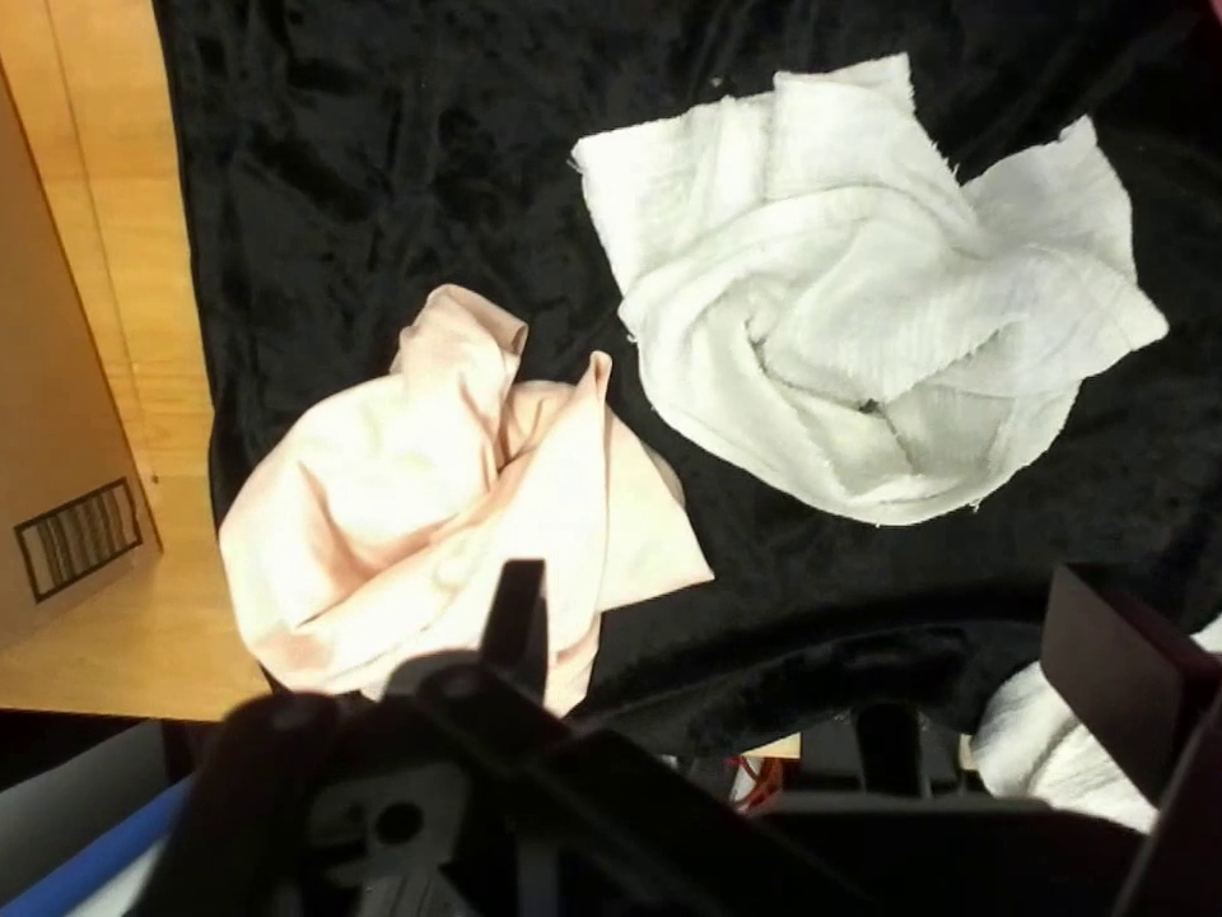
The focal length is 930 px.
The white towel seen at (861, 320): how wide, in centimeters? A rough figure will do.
Around 21 cm, I'd say.
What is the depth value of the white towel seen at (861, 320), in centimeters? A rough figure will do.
Looks like 35 cm.
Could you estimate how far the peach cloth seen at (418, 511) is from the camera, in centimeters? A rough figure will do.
Depth: 40 cm.
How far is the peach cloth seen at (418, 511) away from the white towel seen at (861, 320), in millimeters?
About 198 mm apart.
